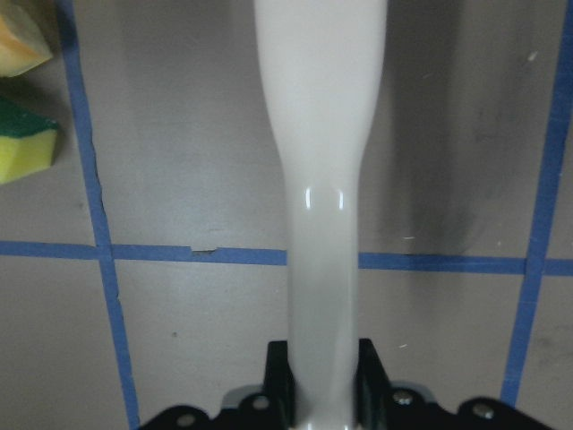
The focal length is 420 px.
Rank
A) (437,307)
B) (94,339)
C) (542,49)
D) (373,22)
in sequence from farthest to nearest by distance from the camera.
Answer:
(94,339) > (437,307) > (542,49) > (373,22)

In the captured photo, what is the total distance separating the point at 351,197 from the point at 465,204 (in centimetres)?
11.4

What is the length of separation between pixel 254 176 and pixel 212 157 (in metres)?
0.025

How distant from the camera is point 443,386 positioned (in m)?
0.253

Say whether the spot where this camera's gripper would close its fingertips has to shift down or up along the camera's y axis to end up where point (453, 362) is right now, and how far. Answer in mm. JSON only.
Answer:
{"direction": "down", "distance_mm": 29}

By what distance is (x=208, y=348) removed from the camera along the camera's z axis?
0.265 meters

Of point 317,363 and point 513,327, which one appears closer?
point 317,363

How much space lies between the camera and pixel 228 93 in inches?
8.30

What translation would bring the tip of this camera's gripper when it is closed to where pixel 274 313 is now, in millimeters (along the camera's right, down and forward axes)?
(-20, 1, 90)

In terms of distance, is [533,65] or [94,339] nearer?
[533,65]

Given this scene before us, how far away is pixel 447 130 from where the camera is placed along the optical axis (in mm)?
204

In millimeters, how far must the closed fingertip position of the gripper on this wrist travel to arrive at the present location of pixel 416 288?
97

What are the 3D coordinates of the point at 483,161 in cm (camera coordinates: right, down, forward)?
(9.7, -2.7, 20.7)

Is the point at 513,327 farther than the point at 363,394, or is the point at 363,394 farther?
the point at 513,327

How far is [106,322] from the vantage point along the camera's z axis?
10.55 inches

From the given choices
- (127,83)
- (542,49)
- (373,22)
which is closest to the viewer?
(373,22)

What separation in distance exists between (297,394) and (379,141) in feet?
0.429

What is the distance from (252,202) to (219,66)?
0.236 ft

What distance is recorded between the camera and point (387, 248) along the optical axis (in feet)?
0.748

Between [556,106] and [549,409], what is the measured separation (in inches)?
7.10

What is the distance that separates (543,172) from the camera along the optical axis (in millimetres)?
205

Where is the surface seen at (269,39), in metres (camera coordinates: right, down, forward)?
(-0.006, -0.053, 0.125)

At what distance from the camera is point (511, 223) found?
8.48 inches

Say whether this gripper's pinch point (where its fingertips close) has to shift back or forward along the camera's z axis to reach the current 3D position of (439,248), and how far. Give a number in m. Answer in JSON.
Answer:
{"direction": "forward", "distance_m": 0.064}

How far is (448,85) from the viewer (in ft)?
0.648

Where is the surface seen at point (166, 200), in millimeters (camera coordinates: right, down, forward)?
(-69, -9, 235)

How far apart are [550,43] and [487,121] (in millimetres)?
41
